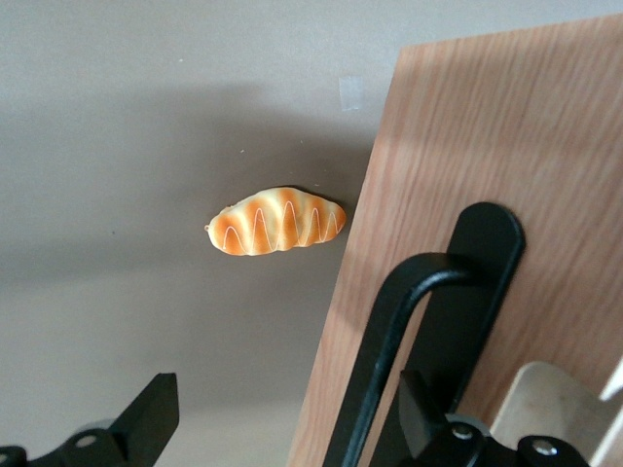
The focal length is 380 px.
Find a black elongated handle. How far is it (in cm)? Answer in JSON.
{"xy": [414, 360], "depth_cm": 15.5}
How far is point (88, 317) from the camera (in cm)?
35.6
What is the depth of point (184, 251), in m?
0.363
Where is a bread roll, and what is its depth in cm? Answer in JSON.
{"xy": [276, 220], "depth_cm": 34.6}
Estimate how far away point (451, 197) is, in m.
0.151
